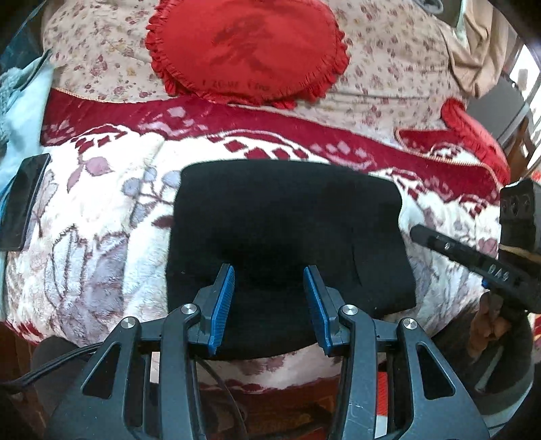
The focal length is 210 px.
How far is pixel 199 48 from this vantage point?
10.58 inches

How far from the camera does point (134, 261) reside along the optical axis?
0.155m

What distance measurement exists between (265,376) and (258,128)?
1.021 ft

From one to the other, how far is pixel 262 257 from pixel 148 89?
0.493 m

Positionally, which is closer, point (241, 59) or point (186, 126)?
point (186, 126)

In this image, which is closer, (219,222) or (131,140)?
(219,222)

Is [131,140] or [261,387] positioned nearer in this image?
[261,387]

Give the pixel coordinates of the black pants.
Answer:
(287,230)

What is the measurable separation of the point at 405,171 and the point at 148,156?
0.416 meters

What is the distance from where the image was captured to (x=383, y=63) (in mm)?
423

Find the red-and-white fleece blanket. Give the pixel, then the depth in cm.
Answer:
(101, 217), 15.9 cm

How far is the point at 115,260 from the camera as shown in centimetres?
14.6

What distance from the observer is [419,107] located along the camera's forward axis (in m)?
0.479

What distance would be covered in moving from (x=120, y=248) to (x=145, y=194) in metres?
0.061

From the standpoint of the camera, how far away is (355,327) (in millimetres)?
66

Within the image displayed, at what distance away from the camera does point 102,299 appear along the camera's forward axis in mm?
131

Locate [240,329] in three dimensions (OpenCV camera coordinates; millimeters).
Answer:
(-18, 70, 121)

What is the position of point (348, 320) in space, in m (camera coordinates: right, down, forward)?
(0.032, 0.039, 0.071)

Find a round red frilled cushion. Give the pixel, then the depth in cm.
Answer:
(247, 51), 28.9 cm

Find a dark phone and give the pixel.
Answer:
(24,200)

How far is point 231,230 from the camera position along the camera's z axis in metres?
0.144
